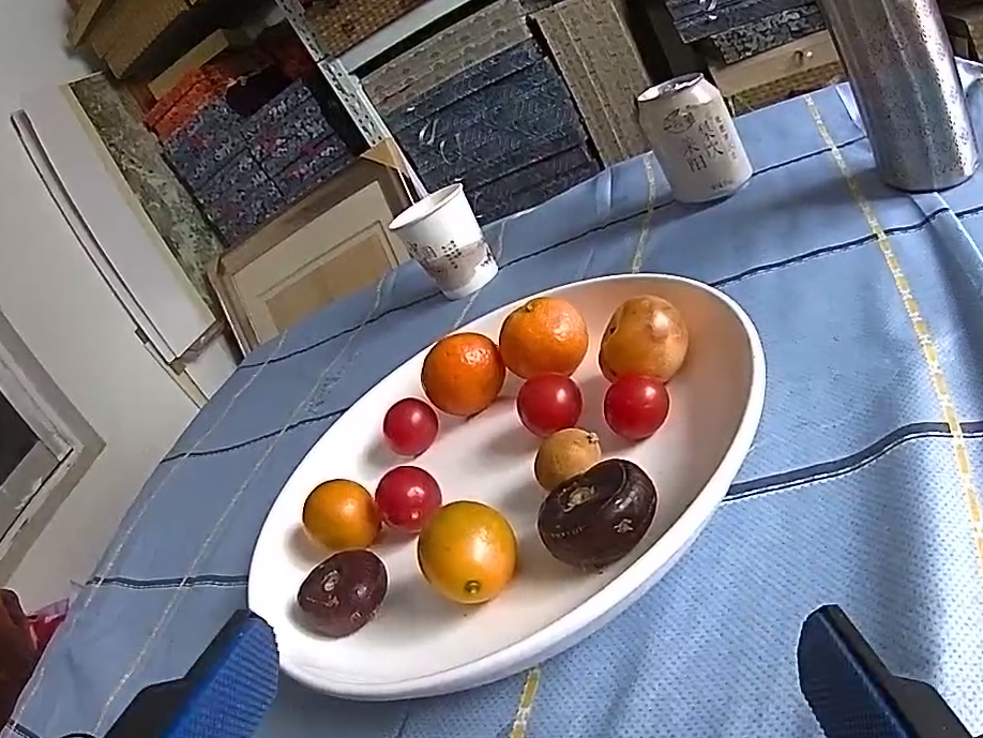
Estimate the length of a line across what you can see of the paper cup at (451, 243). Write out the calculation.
True size ≈ 6.0 cm
Endpoints: (418, 264), (480, 226)
Size in pixels = √((480 − 418)² + (264 − 226)²) = 73 px
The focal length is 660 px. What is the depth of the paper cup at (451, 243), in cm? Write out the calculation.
Depth = focal length × true size ÷ size in pixels = 660 × 6.0 ÷ 73 = 54.2 cm
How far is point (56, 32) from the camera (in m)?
1.21
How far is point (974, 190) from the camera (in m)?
0.30
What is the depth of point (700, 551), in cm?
22.7
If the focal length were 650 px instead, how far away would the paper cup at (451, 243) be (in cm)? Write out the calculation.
Depth = focal length × true size ÷ size in pixels = 650 × 6.0 ÷ 73 = 53.4 cm
